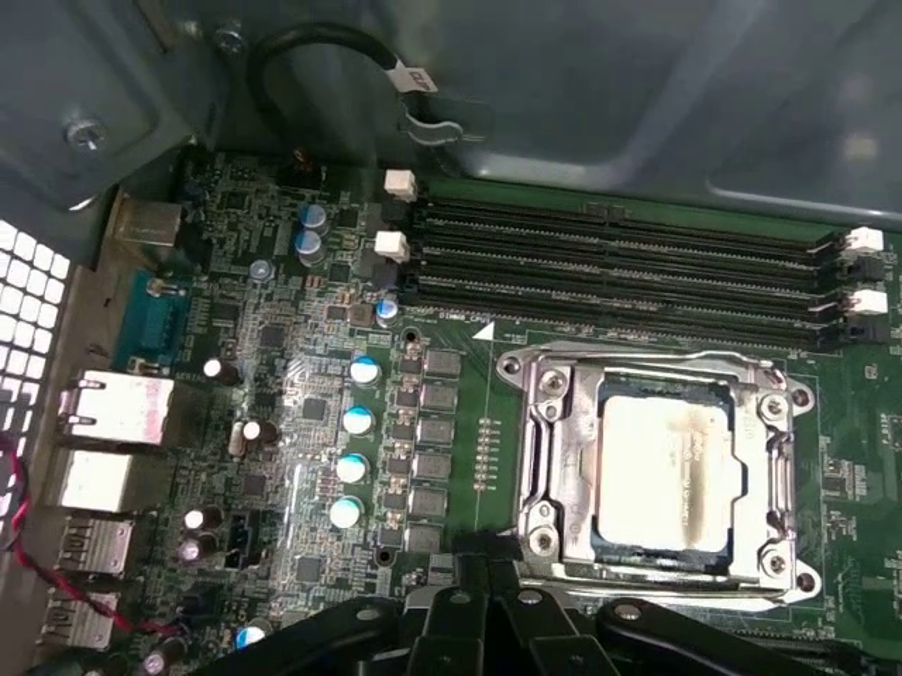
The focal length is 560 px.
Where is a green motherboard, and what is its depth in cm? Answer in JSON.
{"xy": [292, 330], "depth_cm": 17.8}
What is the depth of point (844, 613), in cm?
16.9
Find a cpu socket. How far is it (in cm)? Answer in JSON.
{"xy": [656, 493], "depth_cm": 16.5}
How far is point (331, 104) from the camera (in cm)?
16.2
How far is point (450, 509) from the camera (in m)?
0.17
